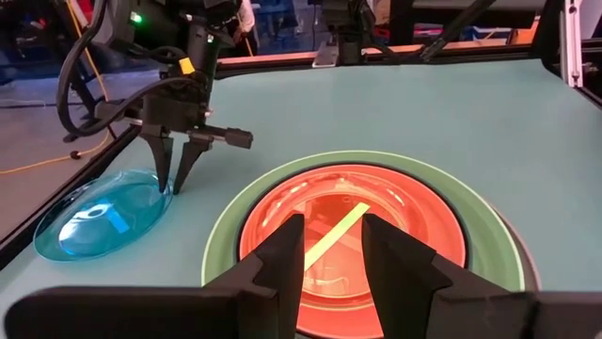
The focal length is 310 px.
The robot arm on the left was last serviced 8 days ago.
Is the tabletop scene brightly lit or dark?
Bright
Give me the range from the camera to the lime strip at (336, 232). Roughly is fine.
~29 cm
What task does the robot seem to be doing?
handling plates on a table
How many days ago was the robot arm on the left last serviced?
8 days ago
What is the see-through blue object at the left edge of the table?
It is a clear blue plate or shallow dish.
